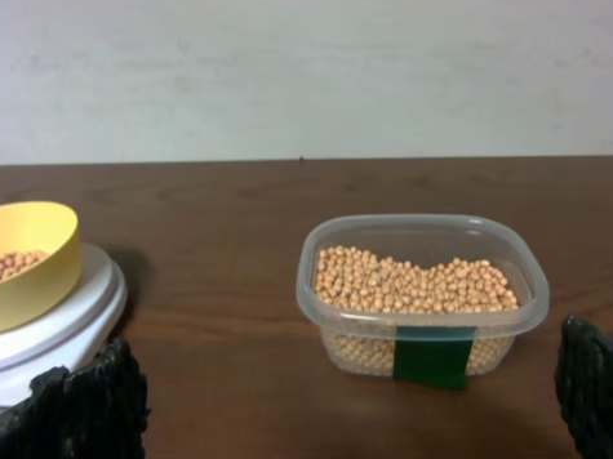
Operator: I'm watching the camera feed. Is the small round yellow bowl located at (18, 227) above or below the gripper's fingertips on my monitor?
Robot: The small round yellow bowl located at (18, 227) appears above the gripper's fingertips in the image.
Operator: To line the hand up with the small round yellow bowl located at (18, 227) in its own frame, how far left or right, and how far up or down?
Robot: Move the gripper 0.262 m left and 0.072 m down.
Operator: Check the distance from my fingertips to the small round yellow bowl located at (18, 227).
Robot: 0.358 m in a straight line.
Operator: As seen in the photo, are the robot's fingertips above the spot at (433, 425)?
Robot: Yes.
